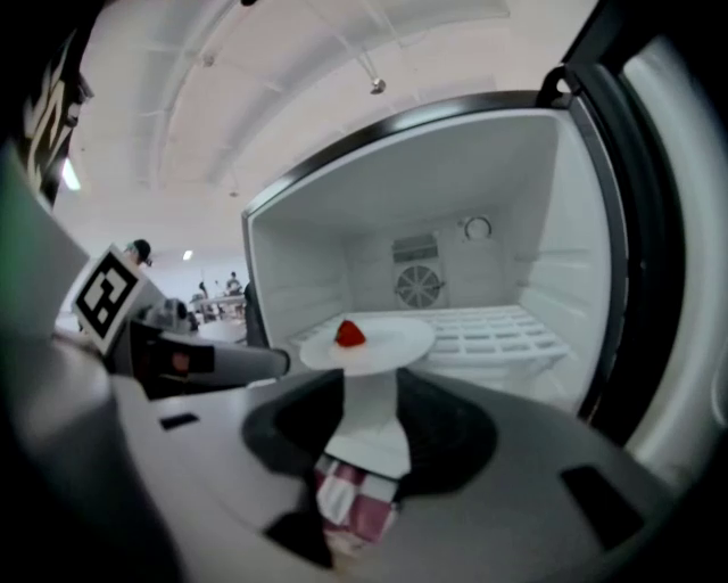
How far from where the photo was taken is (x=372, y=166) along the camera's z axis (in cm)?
14.1

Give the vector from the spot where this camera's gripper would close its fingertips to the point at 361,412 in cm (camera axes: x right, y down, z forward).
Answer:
(-0.7, 20.8, 20.5)

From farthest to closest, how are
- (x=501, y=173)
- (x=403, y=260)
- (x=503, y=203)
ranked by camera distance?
(x=403, y=260) → (x=503, y=203) → (x=501, y=173)

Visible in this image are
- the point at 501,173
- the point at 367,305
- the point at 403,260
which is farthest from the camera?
the point at 367,305

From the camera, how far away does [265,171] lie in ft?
9.099

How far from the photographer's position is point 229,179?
2.457m

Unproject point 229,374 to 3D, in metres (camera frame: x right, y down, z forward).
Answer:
(-0.108, 0.067, 0.104)

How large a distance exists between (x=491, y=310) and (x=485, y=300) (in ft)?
0.122

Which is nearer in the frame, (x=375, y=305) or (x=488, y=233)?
(x=488, y=233)

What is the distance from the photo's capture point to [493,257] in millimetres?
255

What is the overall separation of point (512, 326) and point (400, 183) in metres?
0.217

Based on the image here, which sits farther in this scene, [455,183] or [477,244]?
[477,244]

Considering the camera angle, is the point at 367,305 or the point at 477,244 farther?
the point at 367,305

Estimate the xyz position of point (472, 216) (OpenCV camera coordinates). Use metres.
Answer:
(0.181, -0.122, 0.258)

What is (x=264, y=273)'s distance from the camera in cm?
22.8

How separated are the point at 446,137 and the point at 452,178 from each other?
72mm

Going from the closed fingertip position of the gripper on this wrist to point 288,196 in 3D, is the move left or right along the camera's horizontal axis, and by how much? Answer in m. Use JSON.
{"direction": "left", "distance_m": 0.083}

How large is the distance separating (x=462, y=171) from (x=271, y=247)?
26.9 centimetres

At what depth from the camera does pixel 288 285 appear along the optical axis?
26.3cm

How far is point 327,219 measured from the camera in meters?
0.260

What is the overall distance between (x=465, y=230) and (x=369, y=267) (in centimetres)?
20.1

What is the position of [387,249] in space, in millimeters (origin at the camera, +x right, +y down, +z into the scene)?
(39, -76, 339)

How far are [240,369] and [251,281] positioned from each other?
0.493 ft

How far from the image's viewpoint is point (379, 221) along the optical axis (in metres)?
0.305

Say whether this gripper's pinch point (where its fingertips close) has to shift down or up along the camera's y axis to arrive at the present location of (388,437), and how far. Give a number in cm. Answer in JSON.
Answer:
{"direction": "down", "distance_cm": 21.1}

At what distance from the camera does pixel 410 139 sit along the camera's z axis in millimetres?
107

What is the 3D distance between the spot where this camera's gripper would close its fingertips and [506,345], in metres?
0.149
